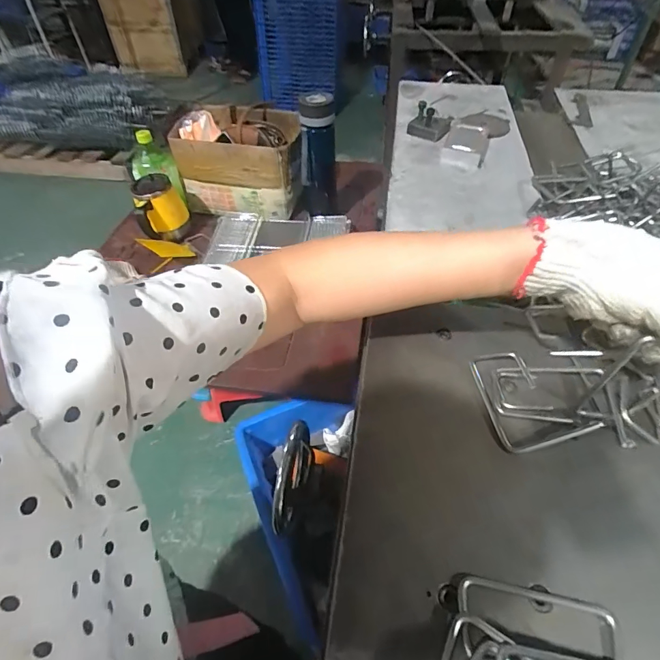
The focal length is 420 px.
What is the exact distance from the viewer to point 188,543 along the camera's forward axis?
3.685 feet

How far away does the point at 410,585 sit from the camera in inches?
11.95

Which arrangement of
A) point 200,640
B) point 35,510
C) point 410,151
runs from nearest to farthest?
point 35,510 < point 200,640 < point 410,151

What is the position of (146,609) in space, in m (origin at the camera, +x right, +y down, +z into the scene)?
(-0.125, 0.190, 0.282)

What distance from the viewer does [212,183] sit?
101.7cm

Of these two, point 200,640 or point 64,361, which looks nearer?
point 64,361

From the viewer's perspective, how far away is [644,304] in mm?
274

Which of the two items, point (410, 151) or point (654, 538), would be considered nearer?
point (654, 538)

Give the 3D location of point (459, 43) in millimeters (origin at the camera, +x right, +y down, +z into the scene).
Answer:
(468, -1034, 1500)

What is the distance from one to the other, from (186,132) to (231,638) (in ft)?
3.366

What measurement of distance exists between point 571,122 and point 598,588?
86.2cm

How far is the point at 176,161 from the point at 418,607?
1.032 metres

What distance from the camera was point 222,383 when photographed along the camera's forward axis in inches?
27.93

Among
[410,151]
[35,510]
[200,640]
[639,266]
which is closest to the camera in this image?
[35,510]

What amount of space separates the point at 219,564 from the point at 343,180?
110.6cm

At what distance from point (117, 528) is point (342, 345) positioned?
0.518 m

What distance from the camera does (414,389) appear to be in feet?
1.373

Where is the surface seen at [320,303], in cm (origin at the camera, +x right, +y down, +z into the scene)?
(-0.9, -2.3, 36.3)

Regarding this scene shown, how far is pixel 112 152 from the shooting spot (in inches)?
95.64

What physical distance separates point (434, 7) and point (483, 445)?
77.72 inches

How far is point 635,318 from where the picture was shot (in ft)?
0.935

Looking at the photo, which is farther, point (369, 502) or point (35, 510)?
point (369, 502)

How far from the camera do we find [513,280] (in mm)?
322
